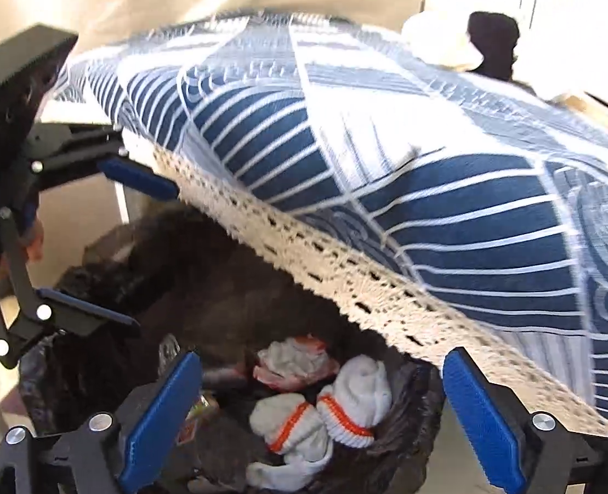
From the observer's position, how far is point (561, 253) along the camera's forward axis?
0.084 meters

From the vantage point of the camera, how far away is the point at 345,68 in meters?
0.213

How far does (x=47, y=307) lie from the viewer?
12.1 centimetres

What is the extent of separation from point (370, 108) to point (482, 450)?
0.458 ft

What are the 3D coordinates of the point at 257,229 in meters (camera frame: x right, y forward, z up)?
(-0.024, 0.178, 0.009)

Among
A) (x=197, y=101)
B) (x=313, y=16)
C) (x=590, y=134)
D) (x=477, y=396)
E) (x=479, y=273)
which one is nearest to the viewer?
(x=477, y=396)

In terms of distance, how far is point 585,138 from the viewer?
17.8cm

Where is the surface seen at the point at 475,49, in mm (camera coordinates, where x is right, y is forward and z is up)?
(166, 264, 199)

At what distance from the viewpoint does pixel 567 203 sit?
9.0 centimetres

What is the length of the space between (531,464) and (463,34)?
34.9cm

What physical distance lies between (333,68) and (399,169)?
13.5 cm

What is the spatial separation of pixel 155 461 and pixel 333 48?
33.6 cm

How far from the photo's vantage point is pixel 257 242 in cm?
18.3

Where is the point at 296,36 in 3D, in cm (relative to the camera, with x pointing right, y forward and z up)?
(-1.1, 35.6, 25.6)

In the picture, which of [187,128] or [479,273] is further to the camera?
[187,128]

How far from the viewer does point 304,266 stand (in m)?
0.164

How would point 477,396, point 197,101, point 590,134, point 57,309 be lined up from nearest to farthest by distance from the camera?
point 477,396 → point 57,309 → point 197,101 → point 590,134

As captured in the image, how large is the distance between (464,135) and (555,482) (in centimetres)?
12.7

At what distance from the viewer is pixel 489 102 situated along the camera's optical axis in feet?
0.625

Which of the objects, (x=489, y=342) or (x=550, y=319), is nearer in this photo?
(x=550, y=319)

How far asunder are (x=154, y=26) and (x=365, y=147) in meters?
0.510

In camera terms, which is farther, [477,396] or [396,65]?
[396,65]

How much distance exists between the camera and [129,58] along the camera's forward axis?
0.261 m
